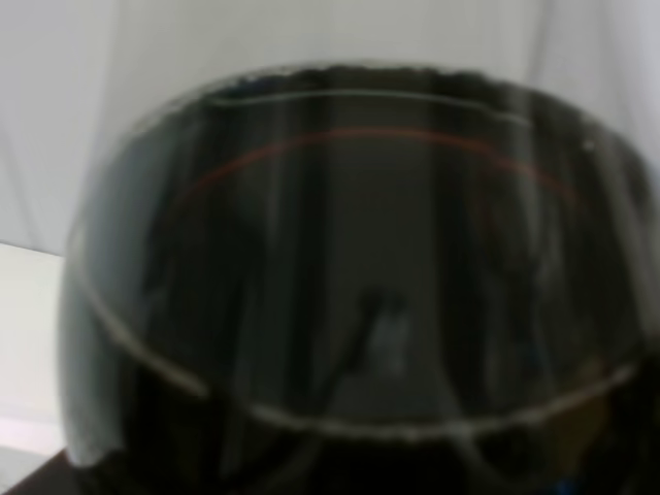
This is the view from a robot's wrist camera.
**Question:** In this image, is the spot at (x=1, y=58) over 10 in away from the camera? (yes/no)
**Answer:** yes

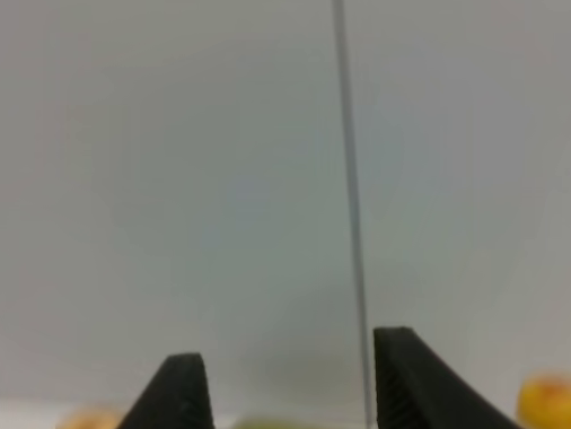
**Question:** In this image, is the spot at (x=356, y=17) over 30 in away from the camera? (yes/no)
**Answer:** no

